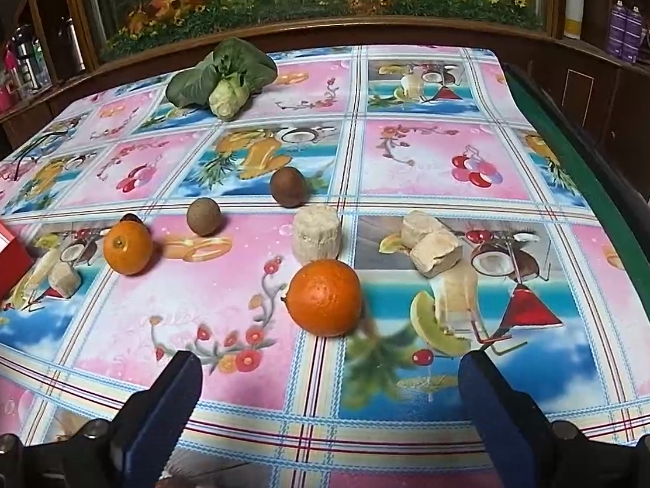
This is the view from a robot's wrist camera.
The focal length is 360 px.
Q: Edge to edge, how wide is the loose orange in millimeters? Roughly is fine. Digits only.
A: 33
